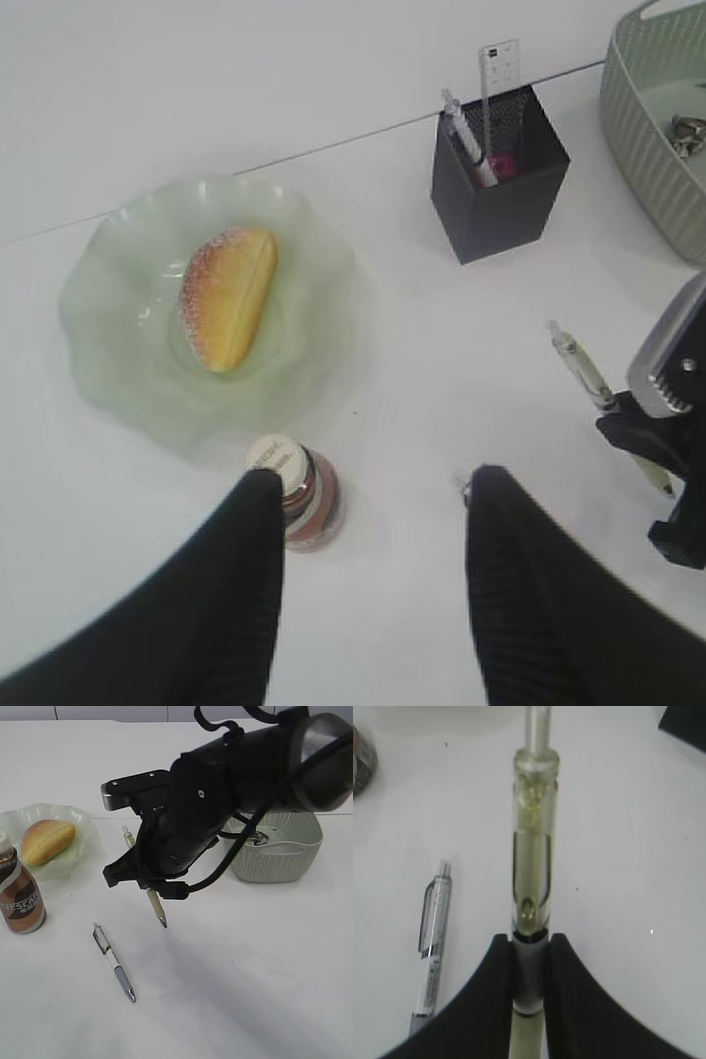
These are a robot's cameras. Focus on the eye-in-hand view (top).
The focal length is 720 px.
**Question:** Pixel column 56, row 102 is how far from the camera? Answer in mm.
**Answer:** In this image, the depth of pixel column 56, row 102 is roughly 674 mm.

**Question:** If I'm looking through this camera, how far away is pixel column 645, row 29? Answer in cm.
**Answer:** The camera sees pixel column 645, row 29 at a depth of 58.7 cm.

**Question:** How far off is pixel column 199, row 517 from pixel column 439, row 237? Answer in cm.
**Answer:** The direct distance between pixel column 439, row 237 and pixel column 199, row 517 works out to 29.2 cm.

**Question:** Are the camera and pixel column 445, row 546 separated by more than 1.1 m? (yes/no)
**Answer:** No

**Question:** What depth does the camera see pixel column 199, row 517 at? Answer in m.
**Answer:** The camera sees pixel column 199, row 517 at a depth of 0.529 m.

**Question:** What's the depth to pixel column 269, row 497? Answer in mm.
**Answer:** From where the picture was taken, pixel column 269, row 497 is about 106 mm away.

